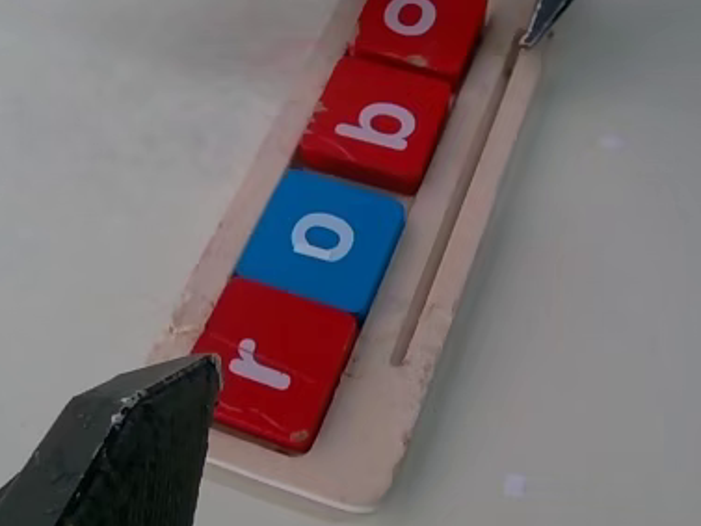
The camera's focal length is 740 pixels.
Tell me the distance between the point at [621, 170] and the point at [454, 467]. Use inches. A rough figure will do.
4 inches.
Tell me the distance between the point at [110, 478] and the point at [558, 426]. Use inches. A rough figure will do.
4 inches.
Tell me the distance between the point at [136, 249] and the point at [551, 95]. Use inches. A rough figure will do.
5 inches.
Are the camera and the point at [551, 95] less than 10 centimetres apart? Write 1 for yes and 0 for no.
0
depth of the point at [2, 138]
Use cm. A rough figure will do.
21 centimetres.
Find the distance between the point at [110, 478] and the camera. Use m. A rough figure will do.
0.07 metres.
